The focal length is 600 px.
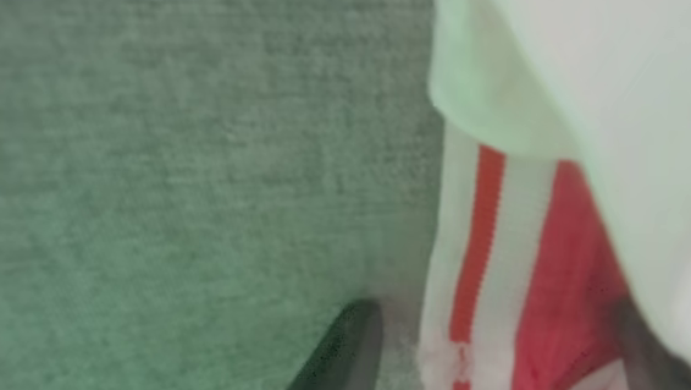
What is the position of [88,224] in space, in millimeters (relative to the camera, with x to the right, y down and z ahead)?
(-34, 4, 94)

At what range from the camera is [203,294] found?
99 millimetres

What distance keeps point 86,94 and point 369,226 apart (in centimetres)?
4.0

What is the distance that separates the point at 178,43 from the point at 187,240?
2.8 centimetres

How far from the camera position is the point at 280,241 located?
0.312ft

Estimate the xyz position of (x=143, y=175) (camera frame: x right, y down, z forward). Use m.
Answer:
(-0.026, -0.003, 0.091)

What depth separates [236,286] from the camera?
0.099 meters

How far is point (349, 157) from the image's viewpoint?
0.291 ft

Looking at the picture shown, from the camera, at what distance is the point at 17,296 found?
9.9cm

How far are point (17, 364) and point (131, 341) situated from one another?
0.017 m

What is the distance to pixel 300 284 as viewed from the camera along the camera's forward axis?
0.098m

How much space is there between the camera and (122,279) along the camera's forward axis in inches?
3.87

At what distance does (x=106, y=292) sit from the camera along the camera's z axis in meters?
0.099

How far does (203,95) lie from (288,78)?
0.036 ft

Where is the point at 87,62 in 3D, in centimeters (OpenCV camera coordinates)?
(-3.1, -1.6, 8.4)

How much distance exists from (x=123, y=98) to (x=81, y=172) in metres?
0.013

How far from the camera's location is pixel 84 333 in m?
0.103
